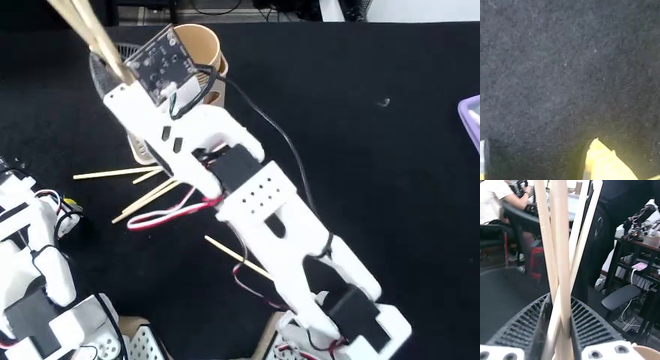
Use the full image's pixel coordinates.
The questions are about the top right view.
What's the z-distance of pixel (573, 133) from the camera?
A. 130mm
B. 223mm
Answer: A
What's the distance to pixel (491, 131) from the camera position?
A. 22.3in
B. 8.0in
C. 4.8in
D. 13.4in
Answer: C
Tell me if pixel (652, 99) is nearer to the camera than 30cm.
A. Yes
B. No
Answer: A
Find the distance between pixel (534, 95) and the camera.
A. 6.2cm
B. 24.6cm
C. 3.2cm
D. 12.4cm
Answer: D
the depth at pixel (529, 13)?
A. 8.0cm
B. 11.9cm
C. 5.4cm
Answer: B
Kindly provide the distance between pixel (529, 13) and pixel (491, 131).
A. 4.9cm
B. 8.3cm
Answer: A
